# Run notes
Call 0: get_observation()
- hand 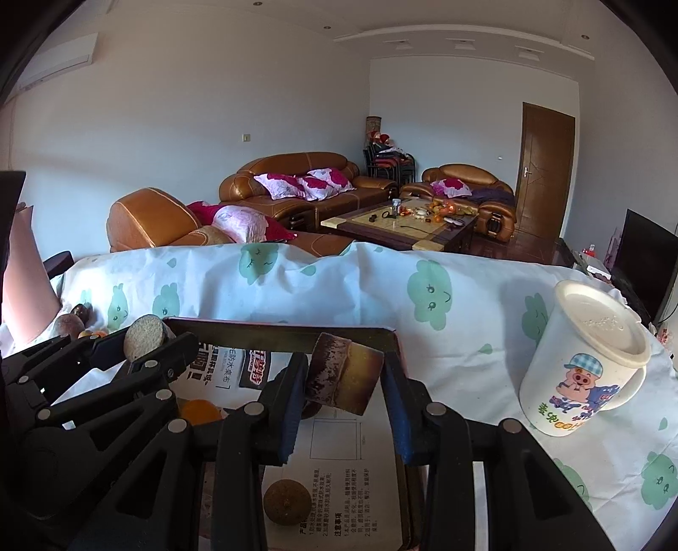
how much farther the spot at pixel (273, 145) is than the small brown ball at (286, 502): 101.0 inches.
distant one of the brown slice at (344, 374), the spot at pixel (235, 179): The spot at pixel (235, 179).
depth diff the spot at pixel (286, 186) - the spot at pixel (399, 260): 77.7 inches.
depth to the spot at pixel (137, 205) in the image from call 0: 37.1 inches.
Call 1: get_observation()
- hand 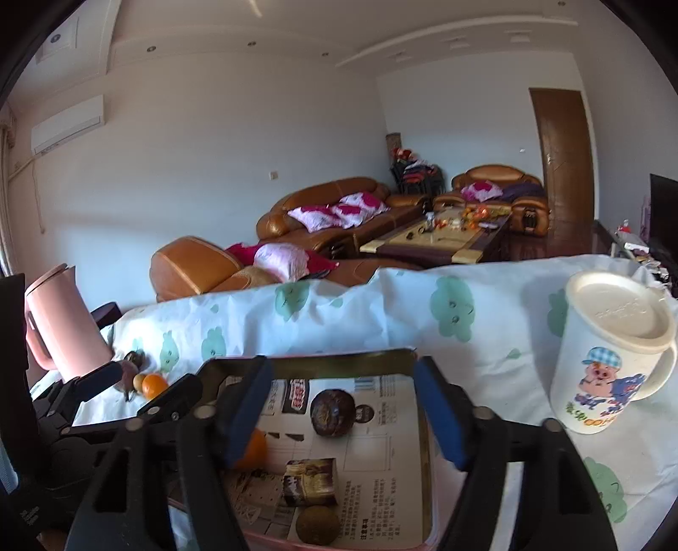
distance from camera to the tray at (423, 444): 6.1 inches.
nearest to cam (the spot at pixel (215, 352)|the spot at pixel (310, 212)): The spot at pixel (215, 352).
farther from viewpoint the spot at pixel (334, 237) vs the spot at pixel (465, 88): The spot at pixel (465, 88).
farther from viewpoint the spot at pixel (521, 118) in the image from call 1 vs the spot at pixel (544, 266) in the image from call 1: The spot at pixel (521, 118) in the image from call 1.
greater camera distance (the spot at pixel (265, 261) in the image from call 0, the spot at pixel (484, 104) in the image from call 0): The spot at pixel (484, 104) in the image from call 0.
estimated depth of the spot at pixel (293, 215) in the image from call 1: 97.6 inches.
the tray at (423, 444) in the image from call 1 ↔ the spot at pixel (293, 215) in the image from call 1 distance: 99.9 inches.
